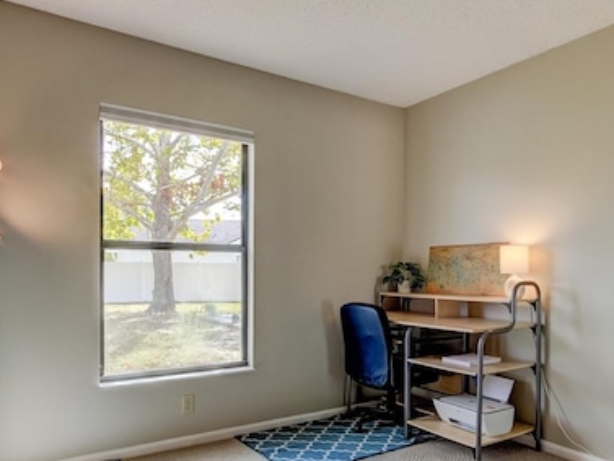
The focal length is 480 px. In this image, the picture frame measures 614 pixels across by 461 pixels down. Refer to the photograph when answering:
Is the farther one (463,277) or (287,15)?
(463,277)

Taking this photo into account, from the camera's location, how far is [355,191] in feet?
13.3

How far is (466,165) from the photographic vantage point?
12.2 ft

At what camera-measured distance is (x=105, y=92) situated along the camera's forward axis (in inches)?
122

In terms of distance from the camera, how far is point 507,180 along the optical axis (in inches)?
133

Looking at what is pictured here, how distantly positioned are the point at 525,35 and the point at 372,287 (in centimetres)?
217

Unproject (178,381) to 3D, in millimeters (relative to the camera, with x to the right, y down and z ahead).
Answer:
(-837, 1005, 3170)

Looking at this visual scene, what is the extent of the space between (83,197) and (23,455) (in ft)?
4.86

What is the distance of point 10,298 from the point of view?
2.75 m

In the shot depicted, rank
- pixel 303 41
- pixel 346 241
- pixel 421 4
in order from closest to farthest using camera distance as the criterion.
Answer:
pixel 421 4 < pixel 303 41 < pixel 346 241

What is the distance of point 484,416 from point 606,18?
2.44 meters

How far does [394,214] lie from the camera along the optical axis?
4.27 m

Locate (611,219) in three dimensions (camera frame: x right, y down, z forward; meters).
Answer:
(1.82, -0.07, 2.75)

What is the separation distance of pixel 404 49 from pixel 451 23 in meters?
0.42

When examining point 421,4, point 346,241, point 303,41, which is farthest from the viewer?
point 346,241

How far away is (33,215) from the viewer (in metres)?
2.85

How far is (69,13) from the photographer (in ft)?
9.80

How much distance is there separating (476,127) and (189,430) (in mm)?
3000

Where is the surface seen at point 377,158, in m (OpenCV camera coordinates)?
(0.62, -0.61, 4.21)

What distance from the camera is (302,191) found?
149 inches

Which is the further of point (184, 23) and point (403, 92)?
point (403, 92)

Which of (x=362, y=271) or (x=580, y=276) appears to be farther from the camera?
(x=362, y=271)

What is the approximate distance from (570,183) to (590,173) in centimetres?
13
